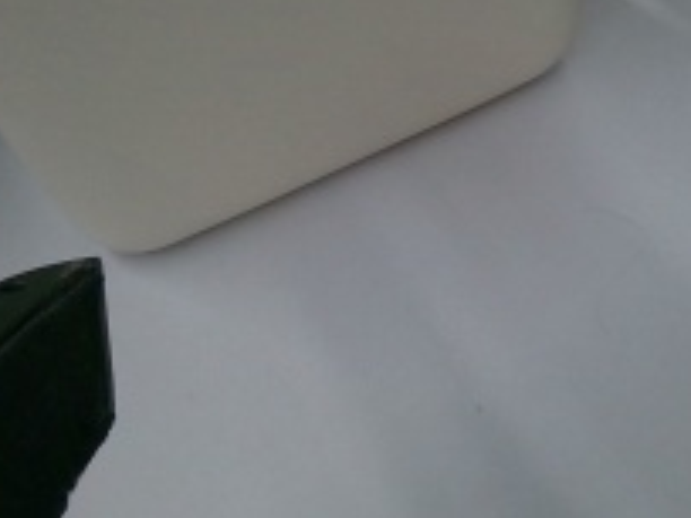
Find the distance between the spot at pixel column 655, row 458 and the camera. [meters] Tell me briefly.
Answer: Depth: 0.237 m.
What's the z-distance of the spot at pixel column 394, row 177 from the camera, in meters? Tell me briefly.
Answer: It's about 0.324 m away.
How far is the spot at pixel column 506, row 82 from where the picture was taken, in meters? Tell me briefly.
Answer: Close to 0.329 m.
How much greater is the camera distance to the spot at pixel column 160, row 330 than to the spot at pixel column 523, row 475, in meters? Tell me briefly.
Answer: 0.055 m behind.
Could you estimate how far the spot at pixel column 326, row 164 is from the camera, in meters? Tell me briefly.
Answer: Close to 0.313 m.
